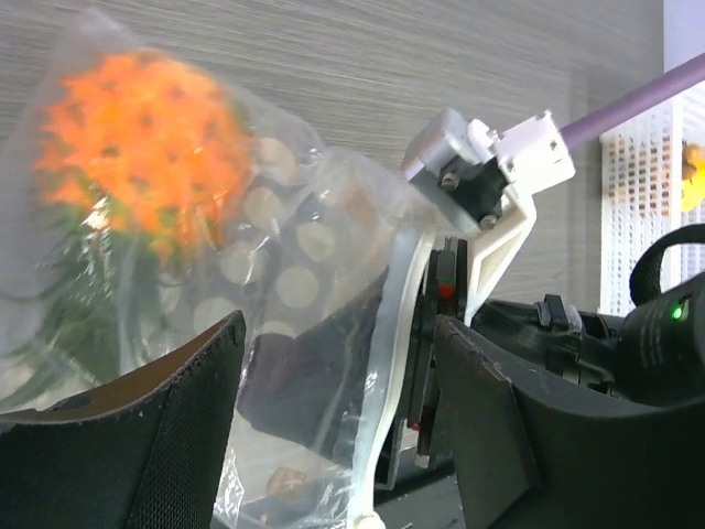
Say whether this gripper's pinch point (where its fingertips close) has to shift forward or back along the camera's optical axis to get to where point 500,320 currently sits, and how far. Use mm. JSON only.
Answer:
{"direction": "forward", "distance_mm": 40}

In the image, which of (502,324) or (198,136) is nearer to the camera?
(502,324)

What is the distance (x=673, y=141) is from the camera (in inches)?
18.43

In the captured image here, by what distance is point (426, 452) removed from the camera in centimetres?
20.0

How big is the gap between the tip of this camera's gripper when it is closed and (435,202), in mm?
52

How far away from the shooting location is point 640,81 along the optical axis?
2.051 ft

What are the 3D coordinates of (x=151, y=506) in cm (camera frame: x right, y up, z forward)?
(-3.6, -4.2, 7.6)

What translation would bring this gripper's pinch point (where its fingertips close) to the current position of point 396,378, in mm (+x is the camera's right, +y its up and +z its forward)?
(19, -24, 13)

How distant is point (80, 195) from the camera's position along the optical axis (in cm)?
26.2

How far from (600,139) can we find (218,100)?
50.0 cm

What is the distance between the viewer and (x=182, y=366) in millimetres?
96

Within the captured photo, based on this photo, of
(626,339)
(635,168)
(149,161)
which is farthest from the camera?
(635,168)

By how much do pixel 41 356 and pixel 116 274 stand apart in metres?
0.062

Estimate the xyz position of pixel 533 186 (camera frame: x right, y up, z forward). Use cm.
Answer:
(6.0, 2.7, 14.4)

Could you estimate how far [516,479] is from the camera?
0.081 metres

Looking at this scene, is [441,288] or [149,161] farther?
[149,161]

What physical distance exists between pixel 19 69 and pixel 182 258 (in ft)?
0.457

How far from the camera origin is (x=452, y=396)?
125mm

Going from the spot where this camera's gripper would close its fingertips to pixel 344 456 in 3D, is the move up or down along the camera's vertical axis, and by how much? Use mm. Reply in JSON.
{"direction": "down", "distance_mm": 63}

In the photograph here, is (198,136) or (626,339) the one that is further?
(198,136)

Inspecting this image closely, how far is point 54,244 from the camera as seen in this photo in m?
0.255

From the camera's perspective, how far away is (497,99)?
0.461 metres

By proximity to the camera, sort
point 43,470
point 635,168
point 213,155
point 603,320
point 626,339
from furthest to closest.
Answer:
point 635,168 > point 213,155 > point 603,320 > point 626,339 > point 43,470

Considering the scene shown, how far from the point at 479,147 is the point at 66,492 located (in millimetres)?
134

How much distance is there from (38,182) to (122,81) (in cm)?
8.2

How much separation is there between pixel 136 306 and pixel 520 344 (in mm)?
232

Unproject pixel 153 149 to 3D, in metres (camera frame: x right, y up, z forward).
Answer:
(-0.132, 0.077, 0.283)
